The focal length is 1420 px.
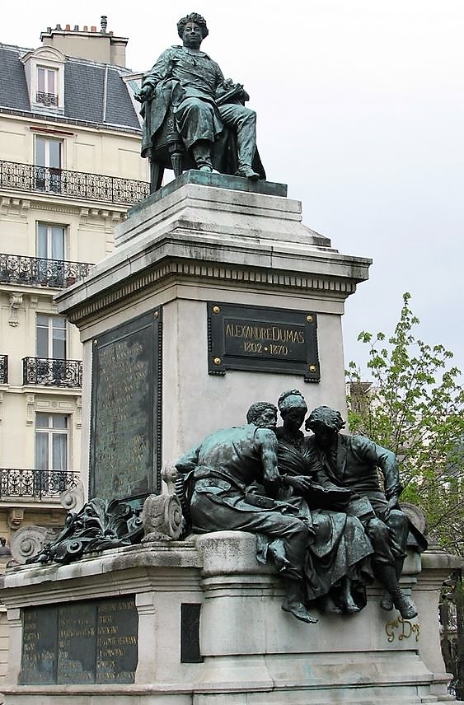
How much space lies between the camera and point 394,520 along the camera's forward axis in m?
11.0

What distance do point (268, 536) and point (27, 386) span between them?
27854mm

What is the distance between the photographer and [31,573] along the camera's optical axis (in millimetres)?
12398

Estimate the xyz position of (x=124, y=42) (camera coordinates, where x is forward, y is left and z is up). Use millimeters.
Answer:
(45250, 3452, 9922)

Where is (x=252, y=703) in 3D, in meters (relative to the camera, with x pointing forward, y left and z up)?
(10.06, -0.15, -2.50)

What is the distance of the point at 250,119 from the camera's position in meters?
13.4

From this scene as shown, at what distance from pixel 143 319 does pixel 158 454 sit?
4.29 ft

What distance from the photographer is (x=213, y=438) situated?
36.6 ft

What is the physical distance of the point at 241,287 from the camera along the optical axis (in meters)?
12.2

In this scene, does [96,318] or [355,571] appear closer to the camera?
[355,571]

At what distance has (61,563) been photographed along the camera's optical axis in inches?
465

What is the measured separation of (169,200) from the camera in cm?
1296

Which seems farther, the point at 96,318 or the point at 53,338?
the point at 53,338

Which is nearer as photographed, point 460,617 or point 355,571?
point 355,571

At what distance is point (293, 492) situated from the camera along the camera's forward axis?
10969mm

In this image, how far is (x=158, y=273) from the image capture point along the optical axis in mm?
12109

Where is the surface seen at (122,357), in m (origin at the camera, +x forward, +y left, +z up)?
(12.80, 0.99, -0.05)

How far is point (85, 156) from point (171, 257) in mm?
29483

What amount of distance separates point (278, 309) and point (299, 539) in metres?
2.67

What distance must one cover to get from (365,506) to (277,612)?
3.96 ft

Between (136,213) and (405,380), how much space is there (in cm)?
1766

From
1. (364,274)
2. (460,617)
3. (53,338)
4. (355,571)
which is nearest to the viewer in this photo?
(355,571)

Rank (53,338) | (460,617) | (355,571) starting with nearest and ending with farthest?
1. (355,571)
2. (460,617)
3. (53,338)
